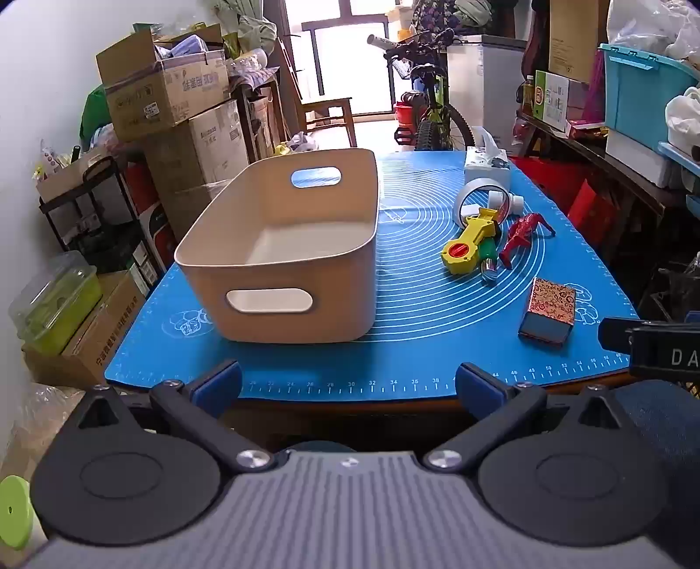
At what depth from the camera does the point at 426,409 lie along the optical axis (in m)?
0.274

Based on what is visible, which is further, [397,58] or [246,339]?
[397,58]

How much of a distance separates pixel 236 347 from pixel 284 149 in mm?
1748

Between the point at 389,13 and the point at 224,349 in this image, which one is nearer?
the point at 224,349

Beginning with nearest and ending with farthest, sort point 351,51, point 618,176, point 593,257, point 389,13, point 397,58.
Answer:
1. point 593,257
2. point 618,176
3. point 397,58
4. point 389,13
5. point 351,51

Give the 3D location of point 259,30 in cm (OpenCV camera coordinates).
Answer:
(-55.1, -152.0, 143.9)

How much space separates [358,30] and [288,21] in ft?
3.242

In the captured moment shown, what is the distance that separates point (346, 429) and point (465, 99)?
190.7cm

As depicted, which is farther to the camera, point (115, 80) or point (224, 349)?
point (115, 80)

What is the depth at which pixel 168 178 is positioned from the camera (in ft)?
3.395

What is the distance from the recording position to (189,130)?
913mm

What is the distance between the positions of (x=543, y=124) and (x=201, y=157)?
1297 mm

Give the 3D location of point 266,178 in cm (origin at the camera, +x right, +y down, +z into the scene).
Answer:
(-13.8, -17.5, 49.5)

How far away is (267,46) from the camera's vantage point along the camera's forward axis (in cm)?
153.1

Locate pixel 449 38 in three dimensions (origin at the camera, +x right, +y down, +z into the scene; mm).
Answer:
(485, -1235, 1225)

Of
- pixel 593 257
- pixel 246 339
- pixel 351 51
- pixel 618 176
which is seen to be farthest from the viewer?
pixel 351 51

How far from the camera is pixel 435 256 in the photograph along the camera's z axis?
434 millimetres

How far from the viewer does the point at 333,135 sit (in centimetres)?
247.3

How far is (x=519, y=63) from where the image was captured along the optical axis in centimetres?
116.7

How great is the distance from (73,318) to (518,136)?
6.273 feet

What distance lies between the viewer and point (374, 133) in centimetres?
261.0

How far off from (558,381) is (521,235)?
21.6 centimetres

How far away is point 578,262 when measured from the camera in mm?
390
